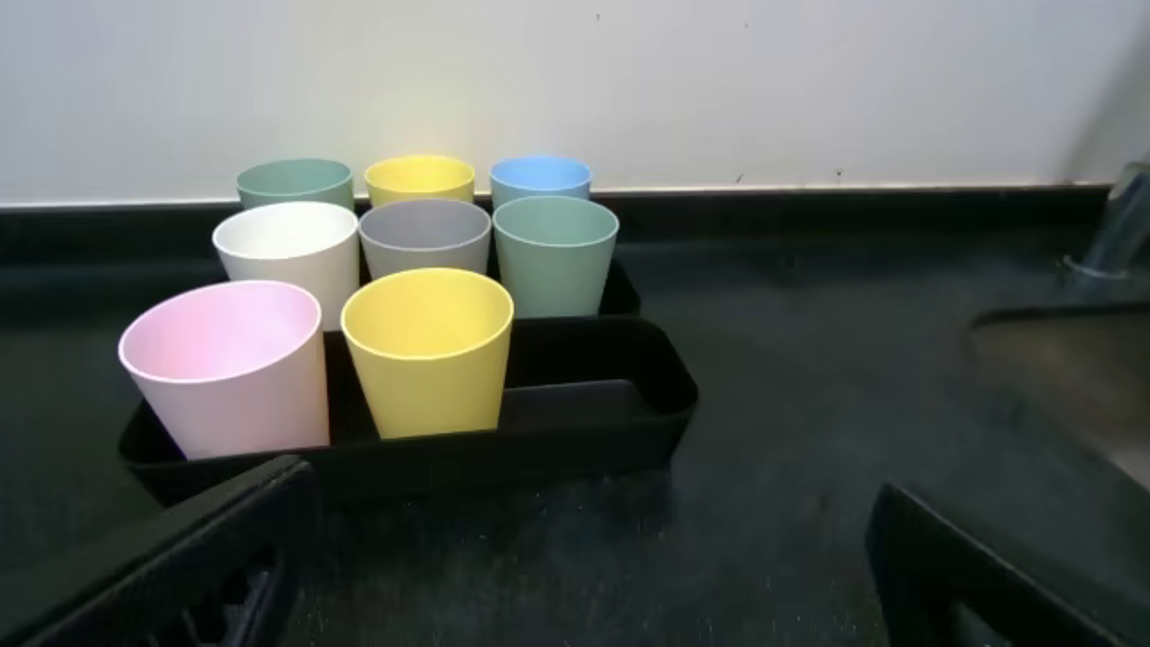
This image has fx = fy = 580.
A cursor meant for the yellow cup @ x=428, y=315 was placed on the pink cup @ x=221, y=351 by mistake. Which direction, as seen in this photo, corrects it: left or right? Answer: Right
If the photo were cut vertically halfway between the pink cup @ x=221, y=351 and the yellow cup @ x=428, y=315, would the pink cup @ x=221, y=351 be on the right or left piece? Answer: Left
